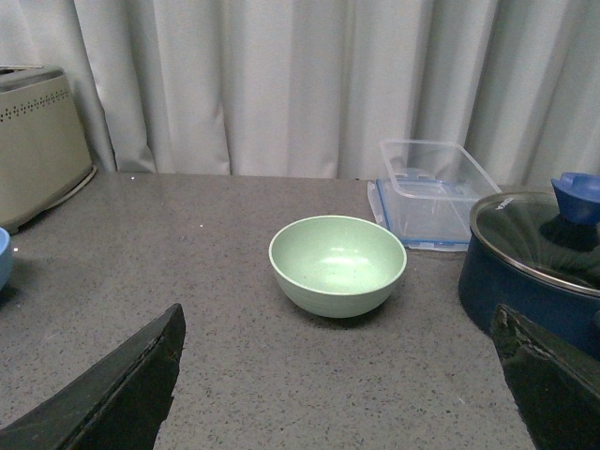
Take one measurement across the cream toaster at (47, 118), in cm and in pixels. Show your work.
True size ≈ 21.1 cm
Edge pixels: (47, 67), (47, 208)
Size in pixels = 208 - 67 = 141 px
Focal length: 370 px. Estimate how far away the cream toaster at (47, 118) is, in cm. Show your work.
Distance = focal length · true size / size in pixels = 370 · 21.1 / 141 = 55.4 cm
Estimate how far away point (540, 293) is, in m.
0.29
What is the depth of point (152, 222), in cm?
53.7
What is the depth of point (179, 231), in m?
0.52
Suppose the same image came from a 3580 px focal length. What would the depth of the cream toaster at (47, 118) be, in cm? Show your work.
Distance = focal length · true size / size in pixels = 3580 · 21.1 / 141 = 535.7 cm
